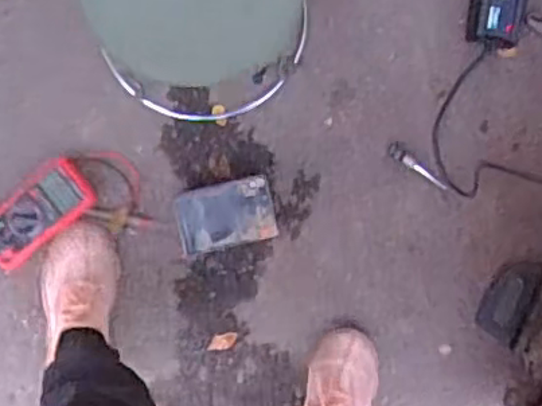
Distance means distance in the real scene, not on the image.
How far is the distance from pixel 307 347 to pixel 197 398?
200 mm

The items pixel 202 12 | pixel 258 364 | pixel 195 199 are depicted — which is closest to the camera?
pixel 202 12

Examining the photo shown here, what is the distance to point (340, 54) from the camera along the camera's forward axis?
123.6cm

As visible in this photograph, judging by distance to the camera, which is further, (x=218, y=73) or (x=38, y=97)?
(x=38, y=97)

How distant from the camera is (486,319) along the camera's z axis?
1109 mm

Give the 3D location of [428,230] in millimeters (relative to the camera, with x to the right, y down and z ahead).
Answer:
(268, 46, 1271)

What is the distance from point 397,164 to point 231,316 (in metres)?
0.374

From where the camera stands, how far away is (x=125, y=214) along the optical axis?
1.225 meters

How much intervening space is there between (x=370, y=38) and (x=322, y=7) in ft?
0.313

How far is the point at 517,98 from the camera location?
1.251 meters

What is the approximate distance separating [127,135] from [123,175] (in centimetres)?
6.6

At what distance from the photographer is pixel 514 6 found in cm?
117.9

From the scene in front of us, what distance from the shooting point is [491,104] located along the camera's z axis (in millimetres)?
1254

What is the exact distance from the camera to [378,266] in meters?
1.279

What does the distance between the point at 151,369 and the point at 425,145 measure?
0.583 m

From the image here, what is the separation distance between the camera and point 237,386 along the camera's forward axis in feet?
4.186

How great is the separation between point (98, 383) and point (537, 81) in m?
0.838

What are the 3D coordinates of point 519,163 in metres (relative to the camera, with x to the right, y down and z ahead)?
(0.426, -0.069, 1.268)

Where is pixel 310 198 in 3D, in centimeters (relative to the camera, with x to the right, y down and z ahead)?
(6.7, -0.9, 125.8)

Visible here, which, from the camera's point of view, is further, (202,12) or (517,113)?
(517,113)

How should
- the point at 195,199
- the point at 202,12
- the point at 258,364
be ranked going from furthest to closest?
the point at 258,364 → the point at 195,199 → the point at 202,12

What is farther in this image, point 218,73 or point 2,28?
point 2,28

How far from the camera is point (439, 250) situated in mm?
1277
